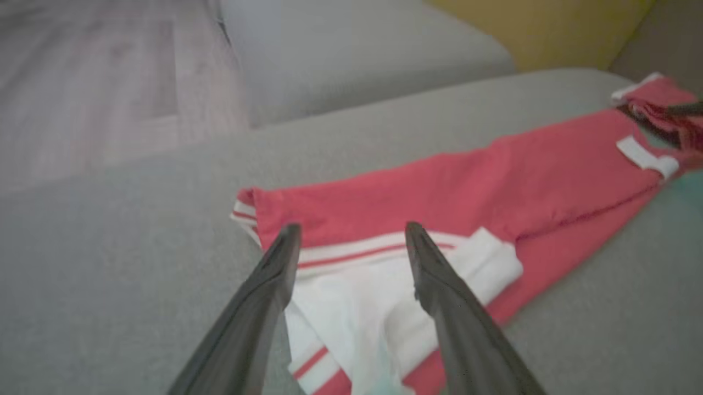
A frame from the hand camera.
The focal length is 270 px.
What's the depth to the spot at 66,219?
(1) 0.314 m (2) 0.215 m
2
Which of the spot at 620,329 or the spot at 85,162 is the shorter distance from the camera?
(1) the spot at 85,162 (2) the spot at 620,329
2
Quick check: how far is the spot at 112,252 from the spot at 620,329?
(1) 0.356 m (2) 0.635 m
1
Tell me how far into the scene the spot at 96,30 sits, measured from the camera.
(1) 1.479 m (2) 0.757 m (3) 2.890 m
1
how far away is the spot at 112,252 from the camera in this shot
(1) 0.405 m (2) 0.191 m (3) 0.860 m (4) 1.823 m
2
need distance the spot at 85,162 to the spot at 96,30
(1) 2.922 m (2) 1.981 m (3) 1.343 m (4) 0.911 m
3
